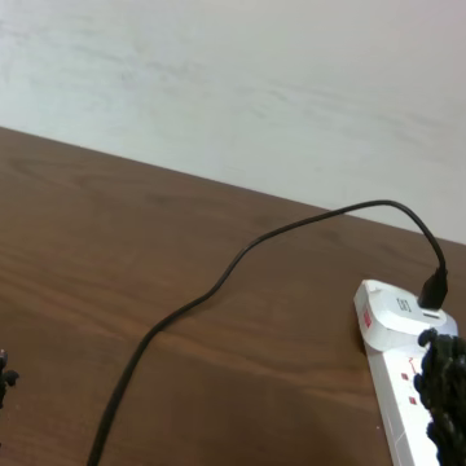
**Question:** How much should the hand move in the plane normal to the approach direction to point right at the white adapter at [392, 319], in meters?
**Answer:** 0.149 to the right, 0.127 down

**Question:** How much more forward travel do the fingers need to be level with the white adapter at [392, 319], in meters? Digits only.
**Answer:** 0.198

